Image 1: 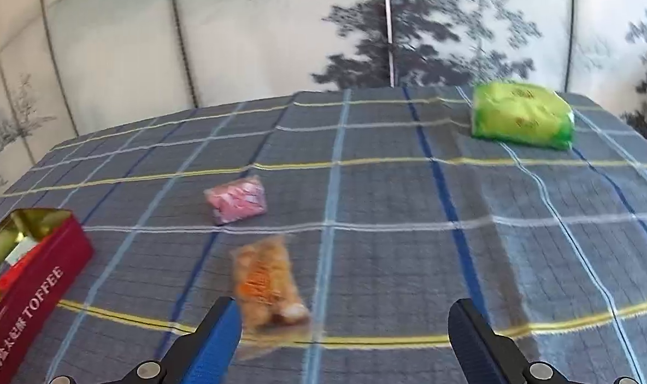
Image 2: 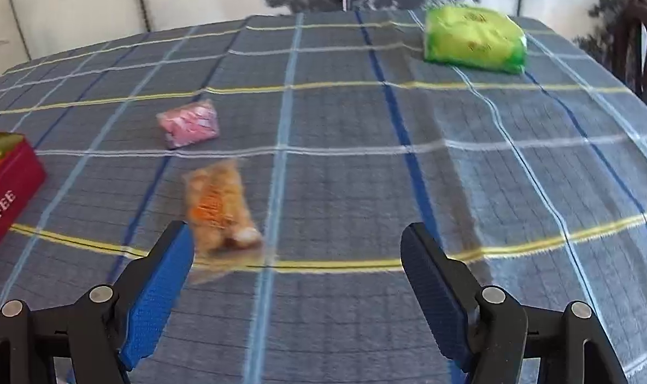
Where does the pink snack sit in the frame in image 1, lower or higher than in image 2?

lower

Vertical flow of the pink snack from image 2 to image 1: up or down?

down

